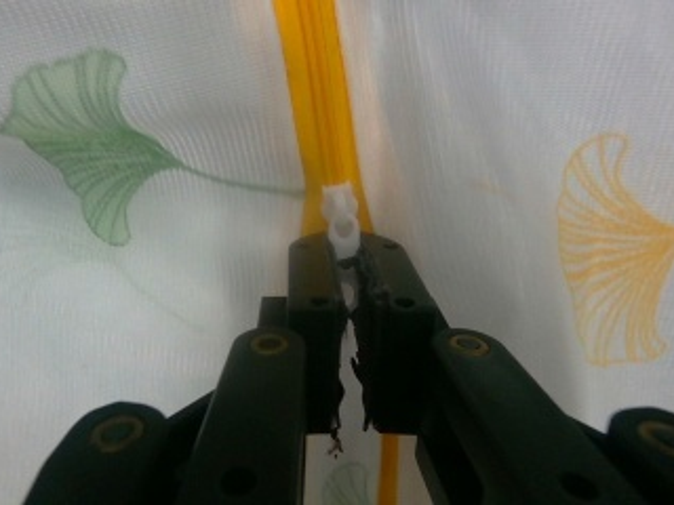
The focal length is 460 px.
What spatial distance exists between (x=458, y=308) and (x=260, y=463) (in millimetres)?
94

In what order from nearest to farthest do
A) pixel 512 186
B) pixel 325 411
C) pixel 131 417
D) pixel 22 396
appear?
pixel 131 417, pixel 325 411, pixel 22 396, pixel 512 186

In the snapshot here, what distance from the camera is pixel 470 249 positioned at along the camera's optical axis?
13.1 centimetres

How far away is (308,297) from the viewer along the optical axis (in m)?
0.08

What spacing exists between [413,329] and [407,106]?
0.197 ft

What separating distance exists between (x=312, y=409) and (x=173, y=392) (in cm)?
3.8

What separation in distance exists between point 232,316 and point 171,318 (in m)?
0.01

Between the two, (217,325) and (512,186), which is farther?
(512,186)

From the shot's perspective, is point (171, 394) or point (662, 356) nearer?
point (171, 394)

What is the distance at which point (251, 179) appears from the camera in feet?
0.34

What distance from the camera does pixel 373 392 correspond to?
8.0 centimetres

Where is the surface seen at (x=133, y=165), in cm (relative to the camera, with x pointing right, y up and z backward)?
(-4.4, 1.9, -9.5)

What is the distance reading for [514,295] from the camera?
13.8 cm

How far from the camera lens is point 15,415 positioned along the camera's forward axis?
11.1 centimetres

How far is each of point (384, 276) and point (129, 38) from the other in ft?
0.29

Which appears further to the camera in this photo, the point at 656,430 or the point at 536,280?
the point at 536,280

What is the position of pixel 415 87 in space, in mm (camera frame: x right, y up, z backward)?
(19, 40, -113)

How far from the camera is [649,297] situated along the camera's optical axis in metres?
0.15

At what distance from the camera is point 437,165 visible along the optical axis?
11.7 centimetres

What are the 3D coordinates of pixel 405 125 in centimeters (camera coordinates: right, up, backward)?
(1.6, 3.1, -11.4)

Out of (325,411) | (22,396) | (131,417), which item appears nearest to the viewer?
(131,417)

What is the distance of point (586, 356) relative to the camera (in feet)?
0.49
